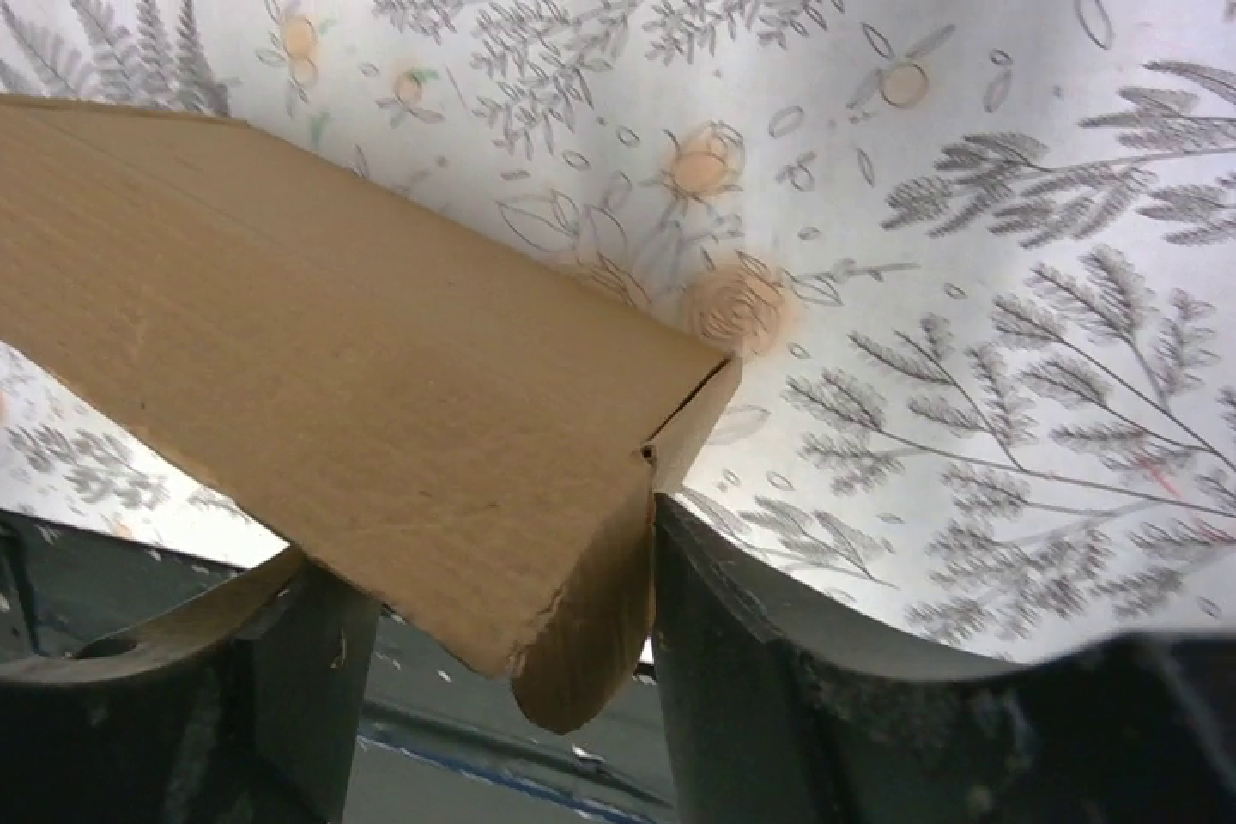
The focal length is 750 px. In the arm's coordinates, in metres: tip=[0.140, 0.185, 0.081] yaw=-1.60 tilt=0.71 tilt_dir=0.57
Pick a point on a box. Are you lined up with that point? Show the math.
Box: pixel (435, 407)
Where the gripper would land, going straight down: (633, 407)
Gap right in the picture ≈ -0.002 m
Gap up in the picture ≈ 0.028 m
Picture right, in the arm's axes = (cos(yaw), sin(yaw)) = (cos(-1.60), sin(-1.60)) = (-0.029, -1.000)
Picture up, in the arm's axes = (-sin(yaw), cos(yaw)) = (1.000, -0.029)
Move = gap right × picture right + gap up × picture up = -0.002 × (-0.029, -1.000) + 0.028 × (1.000, -0.029) = (0.028, 0.001) m
Target = tip + move = (0.140, 0.185) + (0.028, 0.001) = (0.168, 0.186) m
Distance to move = √(0.028² + 0.001²) = 0.028 m
Lined up (within 0.02 m)? 0.028 ≥ 0.02, so no
